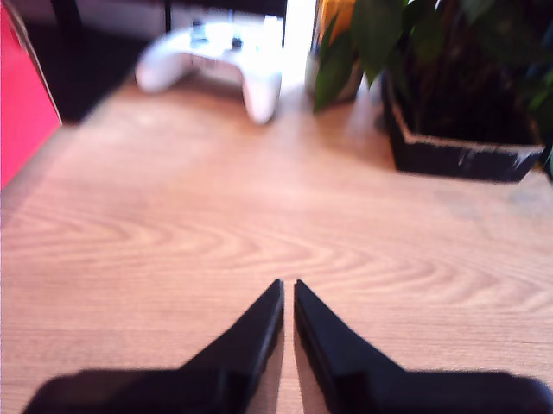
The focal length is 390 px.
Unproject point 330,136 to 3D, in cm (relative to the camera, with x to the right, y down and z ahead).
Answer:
(5.0, -7.2, 40.1)

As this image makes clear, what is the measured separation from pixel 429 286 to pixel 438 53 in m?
0.188

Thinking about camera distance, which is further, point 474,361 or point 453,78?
point 453,78

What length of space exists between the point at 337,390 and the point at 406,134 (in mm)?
304

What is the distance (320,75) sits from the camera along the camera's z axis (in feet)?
1.334

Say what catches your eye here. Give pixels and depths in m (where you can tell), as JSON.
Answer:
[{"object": "white game controller", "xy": [225, 55], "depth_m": 0.402}, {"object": "plant pot", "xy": [459, 137]}]

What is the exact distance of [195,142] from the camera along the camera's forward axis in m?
0.379

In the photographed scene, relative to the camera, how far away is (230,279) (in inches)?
10.91

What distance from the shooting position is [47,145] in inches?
14.22

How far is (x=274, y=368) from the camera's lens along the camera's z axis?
0.339 ft

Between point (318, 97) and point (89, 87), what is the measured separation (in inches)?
9.50

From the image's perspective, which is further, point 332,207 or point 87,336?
point 332,207

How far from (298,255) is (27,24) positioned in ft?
1.565

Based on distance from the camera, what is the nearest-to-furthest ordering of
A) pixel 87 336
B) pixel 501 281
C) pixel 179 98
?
pixel 87 336 → pixel 501 281 → pixel 179 98

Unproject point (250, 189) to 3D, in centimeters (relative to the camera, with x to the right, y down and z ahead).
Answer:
(-2.7, -1.5, 34.0)

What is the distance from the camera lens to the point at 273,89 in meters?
0.393

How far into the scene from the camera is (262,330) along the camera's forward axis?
9.4 cm

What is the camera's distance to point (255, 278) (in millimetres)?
279
